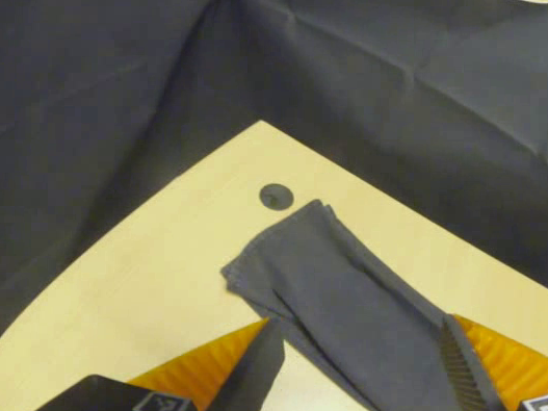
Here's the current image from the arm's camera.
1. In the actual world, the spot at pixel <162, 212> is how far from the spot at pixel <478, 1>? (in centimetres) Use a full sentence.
Taking depth into account, the spot at pixel <162, 212> and the spot at pixel <478, 1> are 74.5 centimetres apart.
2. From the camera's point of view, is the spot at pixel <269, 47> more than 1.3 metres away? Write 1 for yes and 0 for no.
0
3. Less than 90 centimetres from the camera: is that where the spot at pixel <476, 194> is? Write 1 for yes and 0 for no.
1
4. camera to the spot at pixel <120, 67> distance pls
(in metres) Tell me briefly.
The spot at pixel <120, 67> sits 0.932 metres from the camera.
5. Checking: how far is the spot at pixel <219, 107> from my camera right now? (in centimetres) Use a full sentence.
Along the camera's viewing axis, the spot at pixel <219, 107> is 117.6 centimetres out.
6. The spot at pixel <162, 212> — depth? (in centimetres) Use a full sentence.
The distance between the lens and the spot at pixel <162, 212> is 55.7 centimetres.
